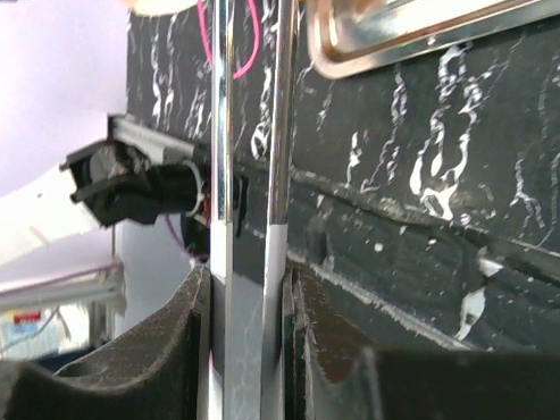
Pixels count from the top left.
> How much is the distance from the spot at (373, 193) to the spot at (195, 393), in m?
My estimate is 0.303 m.
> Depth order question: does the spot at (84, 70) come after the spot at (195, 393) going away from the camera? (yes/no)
Yes
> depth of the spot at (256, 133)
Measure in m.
The camera is 0.505 m from the spot at (256, 133).
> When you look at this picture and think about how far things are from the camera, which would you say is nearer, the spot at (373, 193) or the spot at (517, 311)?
The spot at (517, 311) is closer.
